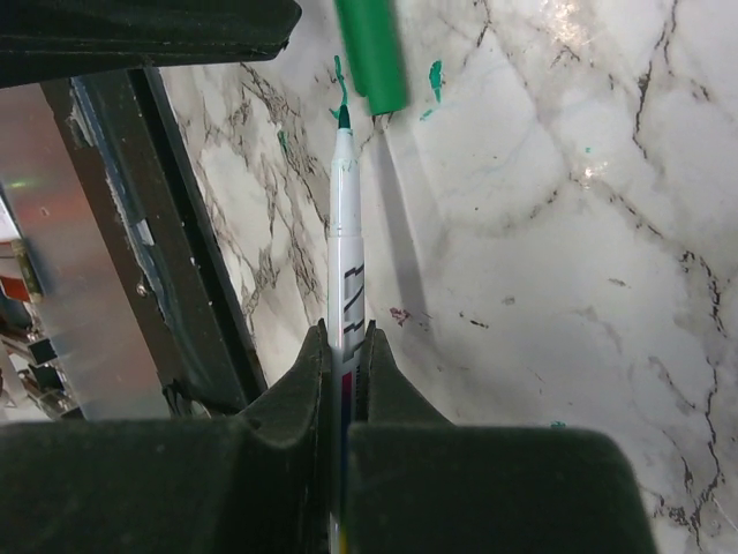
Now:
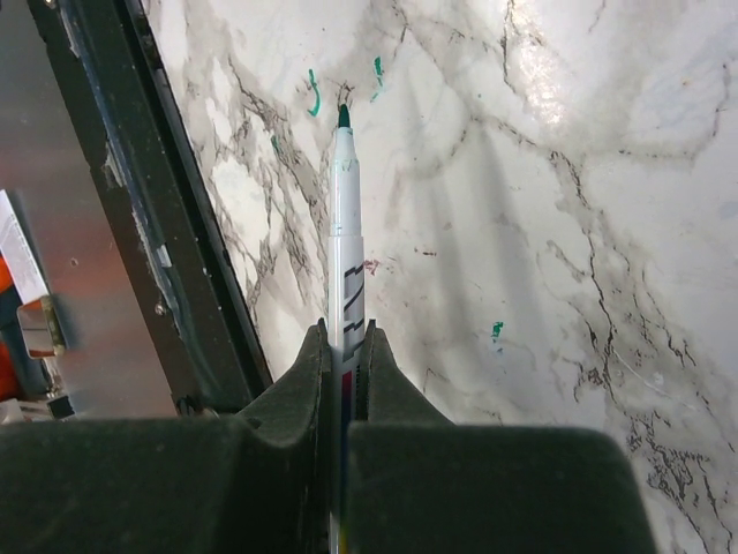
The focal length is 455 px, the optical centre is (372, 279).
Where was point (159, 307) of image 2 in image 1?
[141, 287]
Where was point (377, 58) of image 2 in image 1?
[437, 61]
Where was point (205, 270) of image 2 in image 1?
[193, 260]
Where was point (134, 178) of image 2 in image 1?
[106, 137]
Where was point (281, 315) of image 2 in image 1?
[283, 333]
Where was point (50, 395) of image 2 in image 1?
[30, 337]
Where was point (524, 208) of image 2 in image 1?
[624, 309]
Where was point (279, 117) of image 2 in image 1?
[290, 109]
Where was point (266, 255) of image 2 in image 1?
[267, 267]
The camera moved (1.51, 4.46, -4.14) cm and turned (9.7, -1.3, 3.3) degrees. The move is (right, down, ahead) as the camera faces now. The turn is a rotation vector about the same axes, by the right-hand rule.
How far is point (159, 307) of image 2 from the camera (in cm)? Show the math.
Match in image 1: (141, 287)
Lens distortion: small
Corrected for the turn = (141, 287) rotated by (-9.7, 1.3, -3.3) degrees = (152, 378)
Disparity in y = 378 − 307 = 71 px
Pixels from centre = 378 − 279 = 99 px
Depth = (focal length × move down − pixels from centre × move ahead) / disparity = (455 × 4.46 − 99 × (-4.14)) / 71 = (2029.3 − (-409.86)) / 71 = 2439.16 / 71 = 34.4 cm
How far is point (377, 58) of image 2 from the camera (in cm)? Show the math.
Match in image 1: (437, 61)
Lens distortion: small
Corrected for the turn = (437, 61) rotated by (-9.7, 1.3, -3.3) degrees = (433, 145)
Disparity in y = 145 − 58 = 87 px
Pixels from centre = 145 − 279 = -134 px
Depth = (focal length × move down − pixels from centre × move ahead) / disparity = (455 × 4.46 − (-134) × (-4.14)) / 87 = (2029.3 − 554.76) / 87 = 1474.54 / 87 = 16.9 cm
